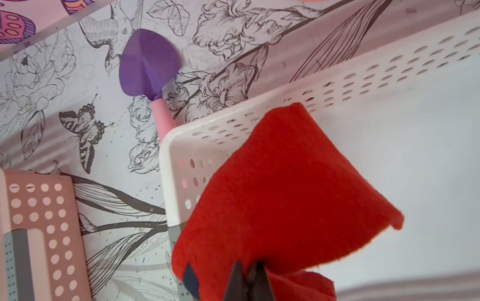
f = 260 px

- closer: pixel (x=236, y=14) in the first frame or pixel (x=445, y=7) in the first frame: Pixel (x=445, y=7) in the first frame.
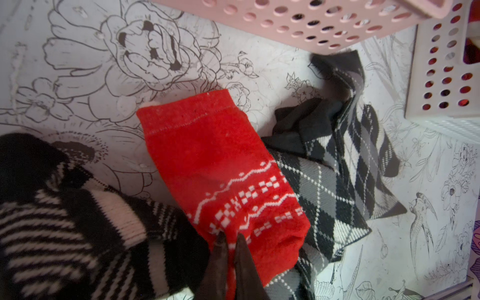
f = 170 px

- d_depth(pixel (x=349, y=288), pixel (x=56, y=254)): 16.6 centimetres.
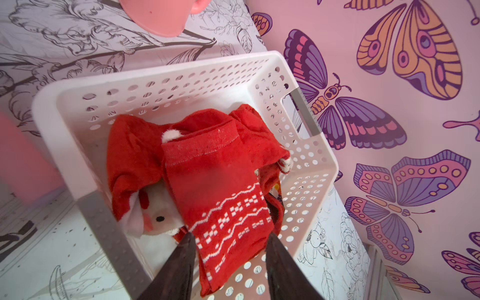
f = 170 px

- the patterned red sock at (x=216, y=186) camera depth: 14.3 centimetres.
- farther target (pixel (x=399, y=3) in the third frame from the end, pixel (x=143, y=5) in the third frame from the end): Pixel (x=143, y=5) in the third frame from the end.
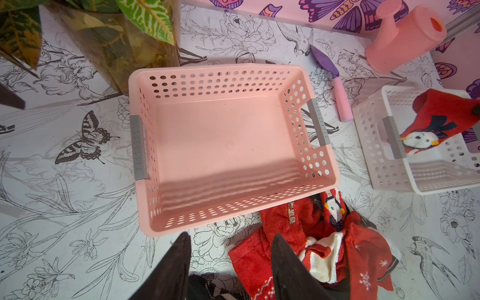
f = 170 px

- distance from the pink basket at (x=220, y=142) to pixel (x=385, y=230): 40.0 centimetres.
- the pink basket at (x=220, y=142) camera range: 31.9 centimetres.
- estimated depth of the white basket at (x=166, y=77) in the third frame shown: 15.2 centimetres.
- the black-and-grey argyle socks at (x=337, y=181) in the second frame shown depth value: 14.0 centimetres.
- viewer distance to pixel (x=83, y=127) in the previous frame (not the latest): 14.0 centimetres.
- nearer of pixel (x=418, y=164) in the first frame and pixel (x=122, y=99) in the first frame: Pixel (x=418, y=164) in the first frame.
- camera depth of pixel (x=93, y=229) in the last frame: 24.8 centimetres.
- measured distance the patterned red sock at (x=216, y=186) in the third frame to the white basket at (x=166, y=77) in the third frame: 10.2 centimetres.
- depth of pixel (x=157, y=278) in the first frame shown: 28.4 centimetres.
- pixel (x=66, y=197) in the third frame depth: 14.8 centimetres.
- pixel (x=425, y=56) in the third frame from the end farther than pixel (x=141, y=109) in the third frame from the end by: 13.7 centimetres.
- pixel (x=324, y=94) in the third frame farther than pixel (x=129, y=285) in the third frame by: 31.4 centimetres.
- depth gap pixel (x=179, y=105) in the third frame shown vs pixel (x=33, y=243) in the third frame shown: 9.0 centimetres.
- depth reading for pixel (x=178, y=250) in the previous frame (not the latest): 7.8 centimetres.
